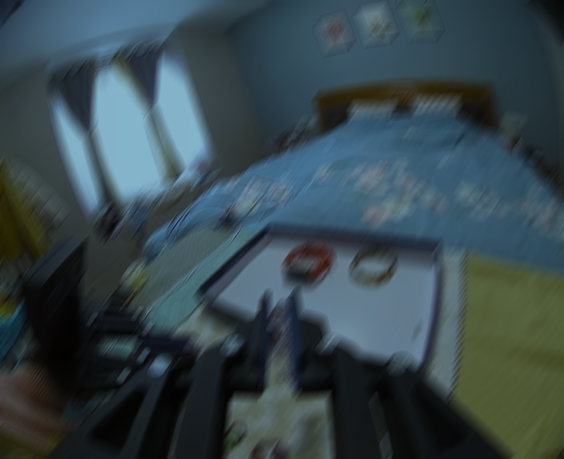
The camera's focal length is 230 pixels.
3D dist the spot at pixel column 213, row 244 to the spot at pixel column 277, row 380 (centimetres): 35.5
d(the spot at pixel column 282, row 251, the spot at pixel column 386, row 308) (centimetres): 21.0
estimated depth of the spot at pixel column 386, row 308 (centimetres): 24.4
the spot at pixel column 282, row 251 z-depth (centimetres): 40.6
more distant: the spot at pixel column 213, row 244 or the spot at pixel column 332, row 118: spot at pixel column 332, row 118
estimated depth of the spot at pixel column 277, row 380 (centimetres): 20.1
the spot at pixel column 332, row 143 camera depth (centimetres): 155.4
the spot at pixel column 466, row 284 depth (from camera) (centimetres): 22.6
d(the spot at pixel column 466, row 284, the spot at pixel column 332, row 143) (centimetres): 149.6
